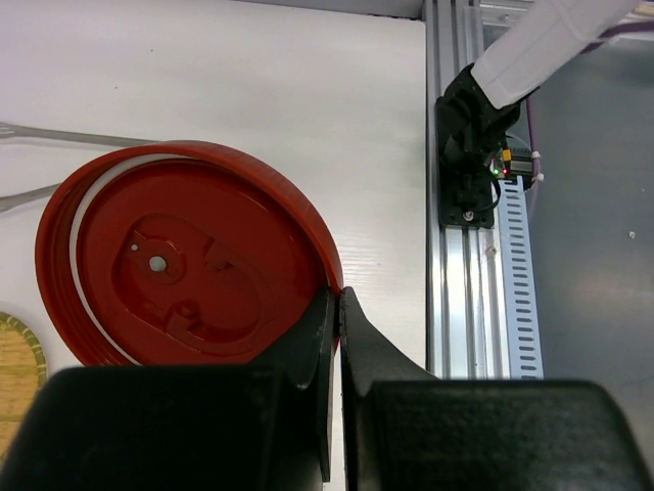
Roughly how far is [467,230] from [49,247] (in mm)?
459

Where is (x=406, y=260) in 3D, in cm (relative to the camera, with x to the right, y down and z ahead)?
(9.1, 1.7, 49.4)

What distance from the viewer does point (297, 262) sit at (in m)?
0.15

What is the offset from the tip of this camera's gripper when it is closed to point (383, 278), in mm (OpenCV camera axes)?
(61, 20, 335)

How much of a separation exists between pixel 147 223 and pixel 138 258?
1.6cm

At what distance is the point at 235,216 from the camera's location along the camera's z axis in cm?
14.2

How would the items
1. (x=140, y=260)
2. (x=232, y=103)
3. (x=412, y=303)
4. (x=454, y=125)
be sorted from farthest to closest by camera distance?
(x=232, y=103), (x=412, y=303), (x=454, y=125), (x=140, y=260)

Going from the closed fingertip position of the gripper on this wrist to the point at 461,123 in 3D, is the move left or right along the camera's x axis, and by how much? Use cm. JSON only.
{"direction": "right", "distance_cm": 14.0}

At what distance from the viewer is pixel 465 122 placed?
0.43 metres

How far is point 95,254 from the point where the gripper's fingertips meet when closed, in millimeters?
96

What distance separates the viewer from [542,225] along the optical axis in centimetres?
52.0

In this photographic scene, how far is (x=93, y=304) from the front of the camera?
0.17 meters

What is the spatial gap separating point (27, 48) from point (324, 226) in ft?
2.17

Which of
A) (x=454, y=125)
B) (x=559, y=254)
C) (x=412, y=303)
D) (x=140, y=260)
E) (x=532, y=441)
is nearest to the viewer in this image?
(x=532, y=441)

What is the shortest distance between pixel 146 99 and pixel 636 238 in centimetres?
68.6

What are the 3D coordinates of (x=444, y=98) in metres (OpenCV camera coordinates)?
(0.126, -0.166, 0.447)

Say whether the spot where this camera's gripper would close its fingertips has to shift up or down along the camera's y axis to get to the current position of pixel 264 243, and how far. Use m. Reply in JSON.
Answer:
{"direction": "up", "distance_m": 0.020}

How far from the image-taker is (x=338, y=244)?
0.49 meters

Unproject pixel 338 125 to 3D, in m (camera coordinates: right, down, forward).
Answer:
(0.009, -0.168, 0.554)

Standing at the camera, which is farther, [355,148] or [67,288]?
[355,148]

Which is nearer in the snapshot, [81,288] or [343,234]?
[81,288]

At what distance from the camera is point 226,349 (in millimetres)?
166

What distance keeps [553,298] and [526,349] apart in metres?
0.08

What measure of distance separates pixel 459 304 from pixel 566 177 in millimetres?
247

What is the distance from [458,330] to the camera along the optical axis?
0.47 m

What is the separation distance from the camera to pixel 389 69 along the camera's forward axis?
0.59 m
